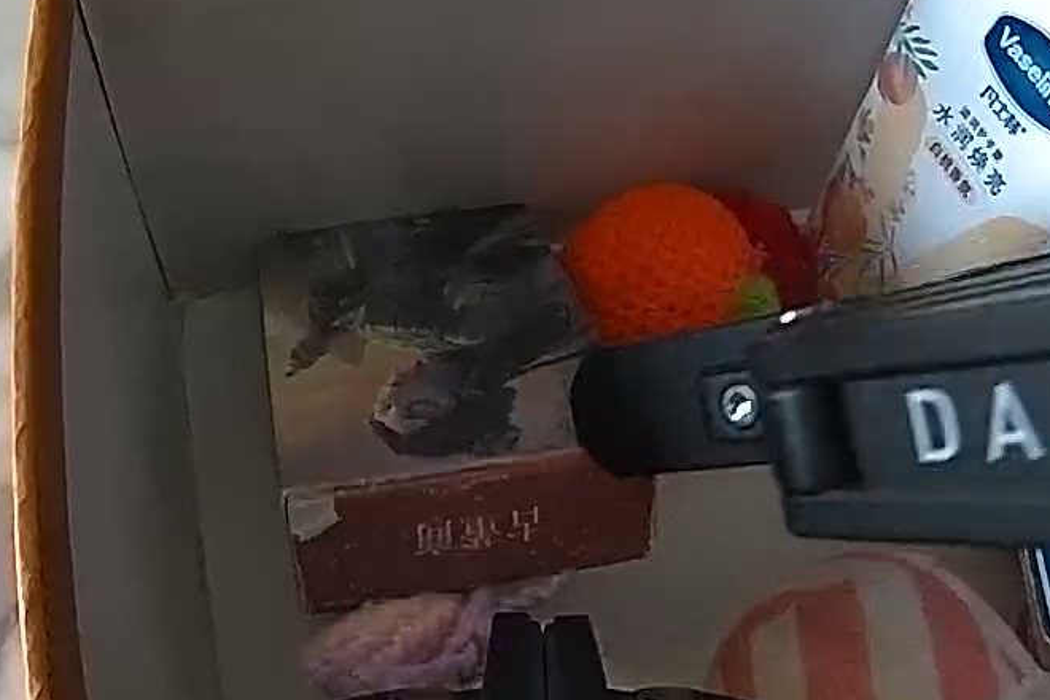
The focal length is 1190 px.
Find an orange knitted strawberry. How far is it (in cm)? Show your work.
Location: (657, 260)
Opposite edges: (570, 278), (751, 241)
Size in the image = √((751 - 570)² + (278 - 241)²) = 185 px
Real size ≈ 3.7 cm
Distance from the camera = focal length × real size / size in the image = 1190 × 3.7 / 185 = 23.8 cm
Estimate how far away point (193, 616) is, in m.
0.20
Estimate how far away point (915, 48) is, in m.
0.20
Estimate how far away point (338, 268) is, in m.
0.22
